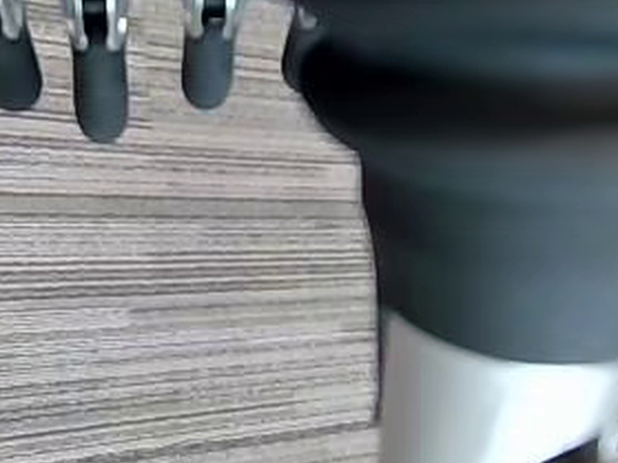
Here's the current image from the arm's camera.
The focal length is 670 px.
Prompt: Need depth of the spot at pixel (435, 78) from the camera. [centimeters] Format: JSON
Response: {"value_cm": 5.7}

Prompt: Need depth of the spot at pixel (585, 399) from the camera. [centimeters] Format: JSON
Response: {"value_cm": 6.8}

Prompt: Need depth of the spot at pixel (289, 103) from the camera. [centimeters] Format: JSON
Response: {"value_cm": 75.0}

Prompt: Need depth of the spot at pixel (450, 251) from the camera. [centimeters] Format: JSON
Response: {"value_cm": 6.5}

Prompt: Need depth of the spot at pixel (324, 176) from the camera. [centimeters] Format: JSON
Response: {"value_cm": 76.1}

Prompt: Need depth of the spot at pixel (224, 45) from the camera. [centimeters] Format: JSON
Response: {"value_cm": 16.4}

